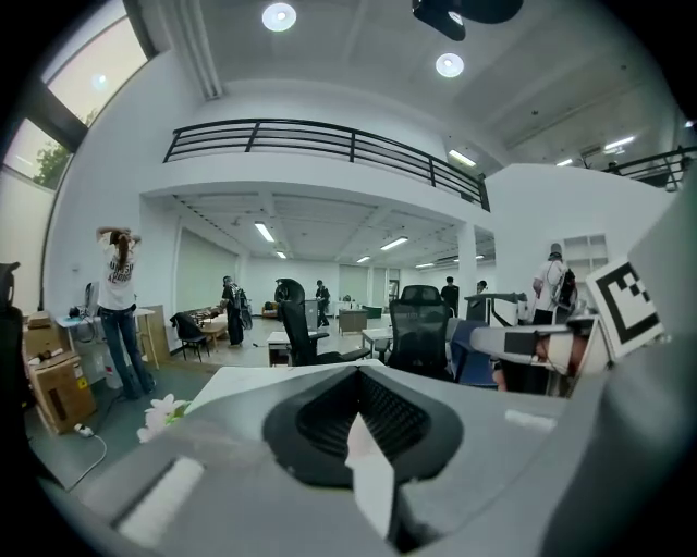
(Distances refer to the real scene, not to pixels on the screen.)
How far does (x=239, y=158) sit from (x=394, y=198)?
7.027ft

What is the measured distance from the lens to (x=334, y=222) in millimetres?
3243

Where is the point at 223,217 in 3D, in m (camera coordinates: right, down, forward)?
(-2.837, -1.438, 2.966)

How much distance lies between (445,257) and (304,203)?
4253 millimetres

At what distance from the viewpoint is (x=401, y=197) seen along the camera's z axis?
2.112 m

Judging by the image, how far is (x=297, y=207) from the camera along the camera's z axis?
2.786 m

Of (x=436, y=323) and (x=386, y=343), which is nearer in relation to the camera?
(x=386, y=343)

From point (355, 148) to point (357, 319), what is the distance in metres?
3.891

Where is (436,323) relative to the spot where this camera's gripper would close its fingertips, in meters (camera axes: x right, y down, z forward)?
(0.692, 0.297, 1.148)

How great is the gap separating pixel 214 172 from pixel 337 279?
14.130ft

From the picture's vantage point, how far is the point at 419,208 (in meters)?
2.265

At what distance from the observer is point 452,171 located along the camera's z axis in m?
2.715

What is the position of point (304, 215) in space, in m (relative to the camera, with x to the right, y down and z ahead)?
(-0.963, -1.340, 3.137)

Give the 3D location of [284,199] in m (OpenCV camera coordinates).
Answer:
(-1.132, -1.392, 2.497)

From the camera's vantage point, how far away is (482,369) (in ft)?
3.553

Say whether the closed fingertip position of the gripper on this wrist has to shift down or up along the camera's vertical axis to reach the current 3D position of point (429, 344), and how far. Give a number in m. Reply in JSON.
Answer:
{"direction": "down", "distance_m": 0.466}

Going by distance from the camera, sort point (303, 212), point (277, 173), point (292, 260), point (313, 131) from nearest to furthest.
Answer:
point (277, 173) < point (313, 131) < point (303, 212) < point (292, 260)

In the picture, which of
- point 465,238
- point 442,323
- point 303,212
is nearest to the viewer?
point 442,323

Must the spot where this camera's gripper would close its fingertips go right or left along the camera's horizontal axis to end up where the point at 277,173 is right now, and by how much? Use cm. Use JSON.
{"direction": "left", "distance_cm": 92.4}

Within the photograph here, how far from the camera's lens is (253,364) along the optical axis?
230.6cm

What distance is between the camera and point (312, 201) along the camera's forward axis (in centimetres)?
258.6

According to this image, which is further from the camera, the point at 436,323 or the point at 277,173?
the point at 277,173

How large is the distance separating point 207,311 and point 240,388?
166.37 inches

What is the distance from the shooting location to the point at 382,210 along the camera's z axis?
254.2 cm

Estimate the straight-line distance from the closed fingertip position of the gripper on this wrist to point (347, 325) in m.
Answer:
4.468

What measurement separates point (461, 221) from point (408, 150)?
1.553 metres
